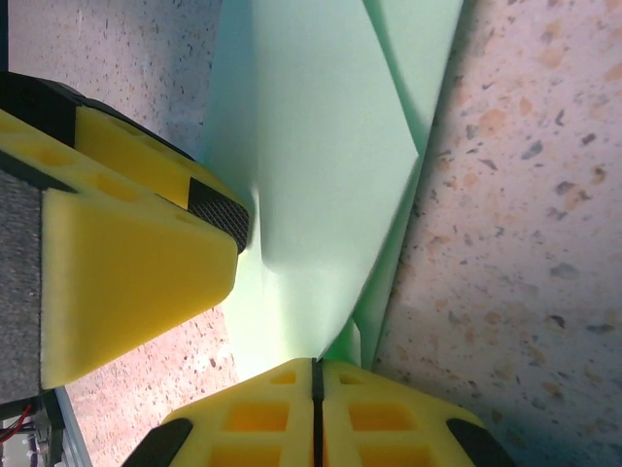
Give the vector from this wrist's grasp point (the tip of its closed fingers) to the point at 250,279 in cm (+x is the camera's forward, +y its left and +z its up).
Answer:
(3.0, 2.1, 2.1)

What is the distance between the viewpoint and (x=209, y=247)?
8.1 centimetres

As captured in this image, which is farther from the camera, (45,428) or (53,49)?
(45,428)

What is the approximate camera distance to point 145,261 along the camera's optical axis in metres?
0.07

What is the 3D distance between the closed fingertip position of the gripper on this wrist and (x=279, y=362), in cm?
2.1

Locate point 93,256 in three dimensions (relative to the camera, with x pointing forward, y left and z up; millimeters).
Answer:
(62, 36, -3)

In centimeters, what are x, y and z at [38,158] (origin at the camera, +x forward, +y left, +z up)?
(6.8, 4.9, 1.4)

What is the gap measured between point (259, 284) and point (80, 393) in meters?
0.27

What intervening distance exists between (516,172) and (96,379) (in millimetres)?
291

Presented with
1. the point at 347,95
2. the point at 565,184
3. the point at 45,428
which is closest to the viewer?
the point at 565,184

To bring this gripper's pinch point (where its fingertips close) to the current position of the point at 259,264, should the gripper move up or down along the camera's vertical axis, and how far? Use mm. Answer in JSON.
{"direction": "up", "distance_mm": 26}

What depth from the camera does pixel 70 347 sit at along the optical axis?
0.06 meters

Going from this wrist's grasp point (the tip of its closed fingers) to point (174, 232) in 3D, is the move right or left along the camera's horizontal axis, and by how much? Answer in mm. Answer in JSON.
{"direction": "left", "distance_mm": 28}

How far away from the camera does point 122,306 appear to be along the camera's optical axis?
0.226ft

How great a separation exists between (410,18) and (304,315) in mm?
73

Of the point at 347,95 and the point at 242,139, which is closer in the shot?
the point at 347,95

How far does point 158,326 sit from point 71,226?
1.07 inches

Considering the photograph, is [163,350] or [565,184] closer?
[565,184]

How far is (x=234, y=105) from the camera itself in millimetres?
125

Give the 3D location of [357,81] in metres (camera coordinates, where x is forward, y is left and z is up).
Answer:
(0.085, -0.010, 0.035)

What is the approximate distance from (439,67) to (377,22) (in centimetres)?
1.9

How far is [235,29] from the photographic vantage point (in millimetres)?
122

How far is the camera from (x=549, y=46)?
61mm

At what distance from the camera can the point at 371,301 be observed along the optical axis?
88 millimetres

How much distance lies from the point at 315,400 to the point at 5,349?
0.05 m

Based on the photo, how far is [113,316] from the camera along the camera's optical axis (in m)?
0.07

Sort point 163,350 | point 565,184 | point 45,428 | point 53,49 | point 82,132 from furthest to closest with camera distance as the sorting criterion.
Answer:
point 45,428 → point 53,49 → point 163,350 → point 82,132 → point 565,184
